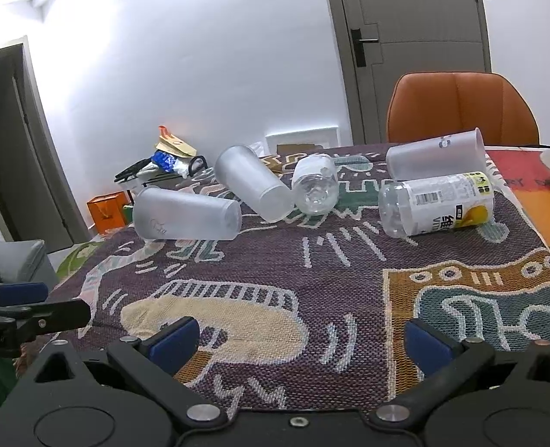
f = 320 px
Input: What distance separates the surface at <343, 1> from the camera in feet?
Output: 5 feet
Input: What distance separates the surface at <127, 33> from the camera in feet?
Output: 6 feet
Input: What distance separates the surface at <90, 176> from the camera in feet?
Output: 8 feet
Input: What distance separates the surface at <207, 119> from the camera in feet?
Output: 7 feet
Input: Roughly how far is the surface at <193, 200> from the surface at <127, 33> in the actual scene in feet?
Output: 7 feet
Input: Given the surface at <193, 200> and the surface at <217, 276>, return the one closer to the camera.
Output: the surface at <217, 276>
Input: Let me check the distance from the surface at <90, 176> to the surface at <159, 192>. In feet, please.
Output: 8 feet
